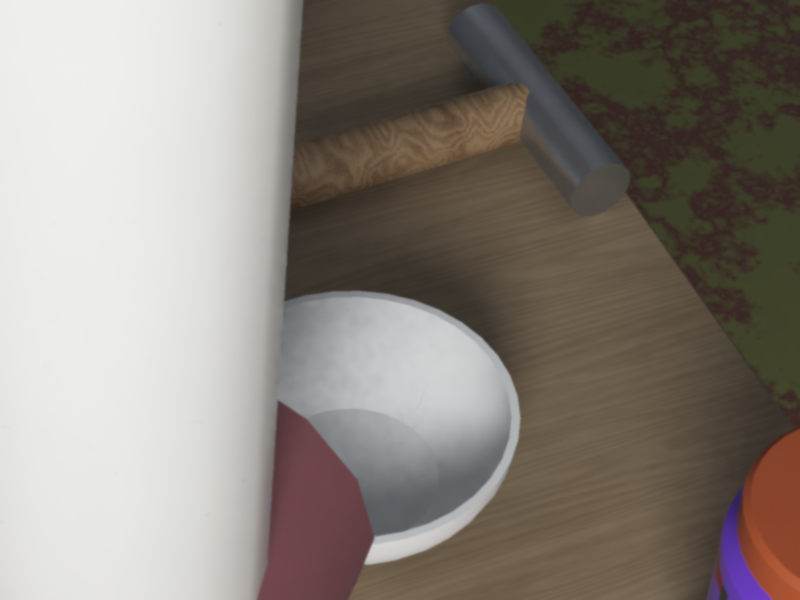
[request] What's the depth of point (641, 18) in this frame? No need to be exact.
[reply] 2.42m
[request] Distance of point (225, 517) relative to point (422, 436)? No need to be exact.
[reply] 0.29m
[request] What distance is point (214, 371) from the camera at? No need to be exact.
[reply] 0.41m
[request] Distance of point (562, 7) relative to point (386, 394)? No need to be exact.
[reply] 1.74m
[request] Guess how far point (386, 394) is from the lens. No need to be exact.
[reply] 0.75m
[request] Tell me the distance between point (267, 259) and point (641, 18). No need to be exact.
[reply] 2.07m
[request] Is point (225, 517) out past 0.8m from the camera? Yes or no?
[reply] no
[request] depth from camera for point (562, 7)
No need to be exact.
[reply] 2.43m
